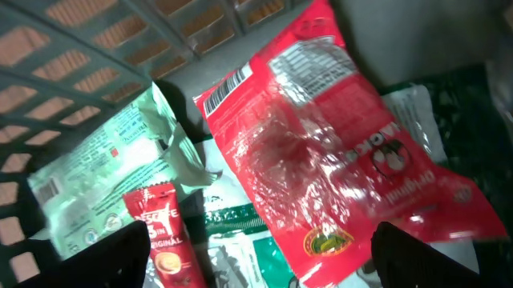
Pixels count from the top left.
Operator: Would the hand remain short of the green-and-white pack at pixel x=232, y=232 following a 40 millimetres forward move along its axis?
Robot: Yep
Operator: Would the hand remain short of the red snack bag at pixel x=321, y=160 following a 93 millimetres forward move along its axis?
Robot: Nope
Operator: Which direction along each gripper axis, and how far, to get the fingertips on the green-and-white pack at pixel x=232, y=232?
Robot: Left by 17 millimetres, then down by 61 millimetres, then forward by 63 millimetres
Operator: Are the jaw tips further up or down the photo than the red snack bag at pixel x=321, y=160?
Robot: Down
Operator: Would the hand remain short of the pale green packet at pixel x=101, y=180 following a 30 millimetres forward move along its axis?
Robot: Yep
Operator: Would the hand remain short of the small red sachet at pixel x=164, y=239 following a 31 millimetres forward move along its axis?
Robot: Yep
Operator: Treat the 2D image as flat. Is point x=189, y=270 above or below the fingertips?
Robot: Below
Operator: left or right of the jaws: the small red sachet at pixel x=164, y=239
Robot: Left
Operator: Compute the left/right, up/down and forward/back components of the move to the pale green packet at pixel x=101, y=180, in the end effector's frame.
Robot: Left by 104 millimetres, then down by 26 millimetres, then forward by 73 millimetres
